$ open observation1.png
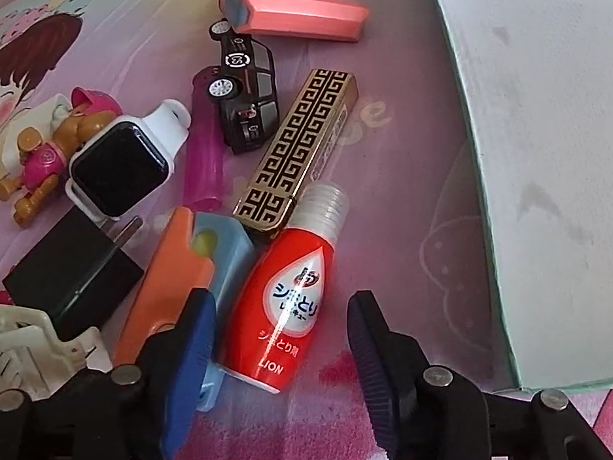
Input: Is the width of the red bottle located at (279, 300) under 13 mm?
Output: no
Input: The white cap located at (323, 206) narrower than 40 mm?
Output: yes
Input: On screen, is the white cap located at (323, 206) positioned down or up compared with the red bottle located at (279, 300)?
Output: up
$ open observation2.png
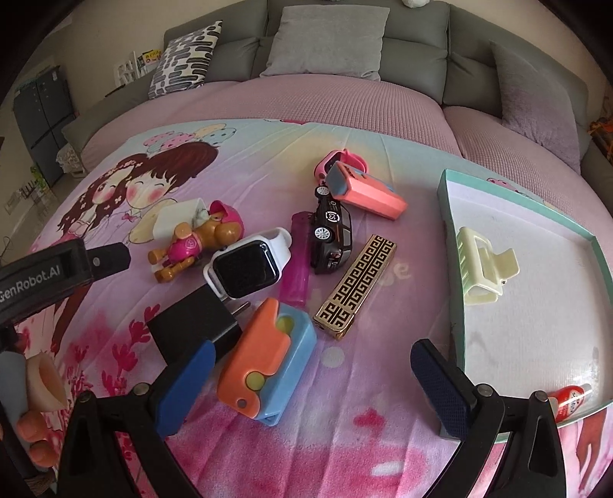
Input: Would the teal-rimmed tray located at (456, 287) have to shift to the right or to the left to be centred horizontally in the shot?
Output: left
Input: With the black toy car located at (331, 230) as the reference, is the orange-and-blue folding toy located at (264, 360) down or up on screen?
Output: down
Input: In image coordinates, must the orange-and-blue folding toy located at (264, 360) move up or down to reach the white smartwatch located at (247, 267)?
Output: up
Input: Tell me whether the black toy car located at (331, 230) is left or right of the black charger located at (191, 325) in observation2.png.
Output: right
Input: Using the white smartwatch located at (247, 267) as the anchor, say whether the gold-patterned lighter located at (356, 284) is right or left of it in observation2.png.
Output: right
